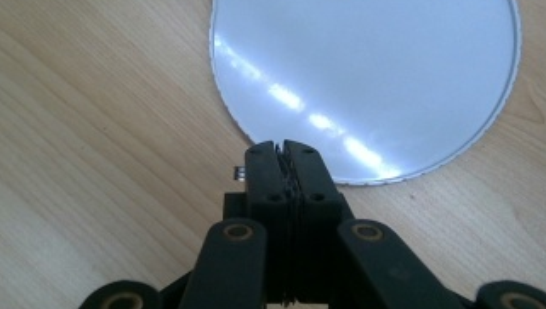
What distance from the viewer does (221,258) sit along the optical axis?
0.211ft

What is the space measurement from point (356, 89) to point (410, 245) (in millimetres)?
91

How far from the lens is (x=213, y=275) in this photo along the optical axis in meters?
0.059

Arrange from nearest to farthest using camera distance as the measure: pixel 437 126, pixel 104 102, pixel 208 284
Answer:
1. pixel 208 284
2. pixel 437 126
3. pixel 104 102

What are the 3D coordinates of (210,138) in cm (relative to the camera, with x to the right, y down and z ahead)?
(-3.8, -1.0, 21.9)

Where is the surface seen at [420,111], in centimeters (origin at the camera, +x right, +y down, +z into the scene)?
(7.9, -2.3, 20.5)

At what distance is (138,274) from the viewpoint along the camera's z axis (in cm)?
21.2

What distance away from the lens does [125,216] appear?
8.50 inches

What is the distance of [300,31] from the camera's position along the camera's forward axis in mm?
213

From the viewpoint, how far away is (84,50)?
22.8cm

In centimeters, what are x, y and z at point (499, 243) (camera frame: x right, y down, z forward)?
(12.1, 4.8, 20.7)

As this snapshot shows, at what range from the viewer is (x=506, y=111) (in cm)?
21.4

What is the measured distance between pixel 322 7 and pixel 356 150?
0.280 feet

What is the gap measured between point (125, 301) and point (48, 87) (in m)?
0.220

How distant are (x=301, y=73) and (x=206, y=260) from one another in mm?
162

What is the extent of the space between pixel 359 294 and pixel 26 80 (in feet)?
0.821

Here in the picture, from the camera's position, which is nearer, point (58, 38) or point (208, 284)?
point (208, 284)

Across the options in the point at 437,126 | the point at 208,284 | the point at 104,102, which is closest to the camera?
the point at 208,284

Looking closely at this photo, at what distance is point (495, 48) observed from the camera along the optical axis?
208 mm

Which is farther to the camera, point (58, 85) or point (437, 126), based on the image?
point (58, 85)

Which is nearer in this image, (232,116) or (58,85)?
(232,116)

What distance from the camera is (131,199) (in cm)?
21.7

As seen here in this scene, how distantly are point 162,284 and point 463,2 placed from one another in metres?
0.234
